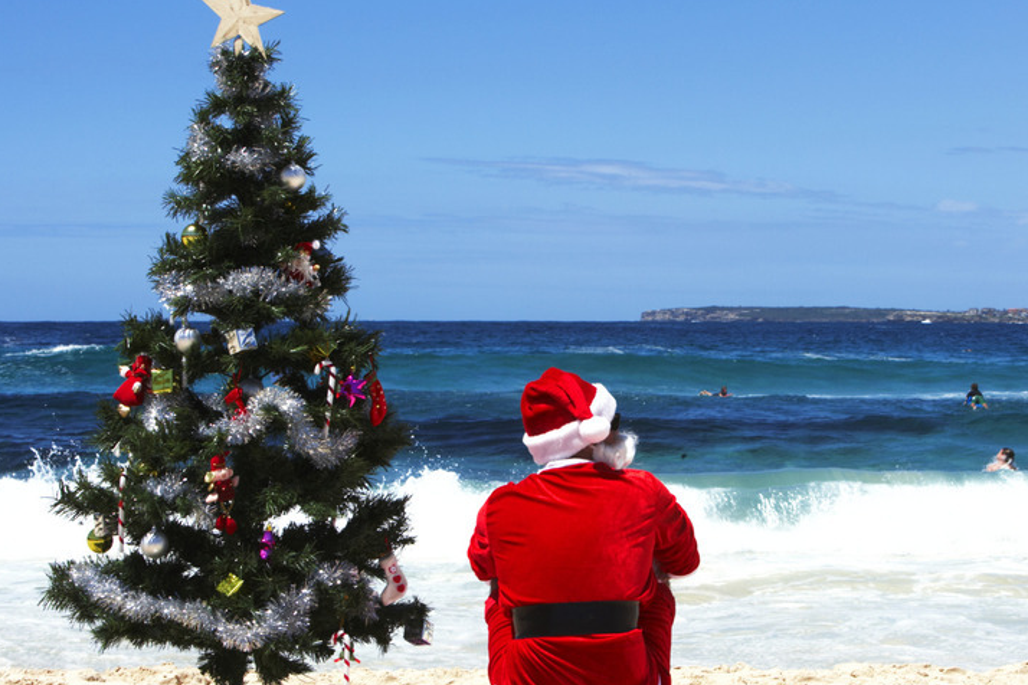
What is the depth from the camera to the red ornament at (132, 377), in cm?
362.3
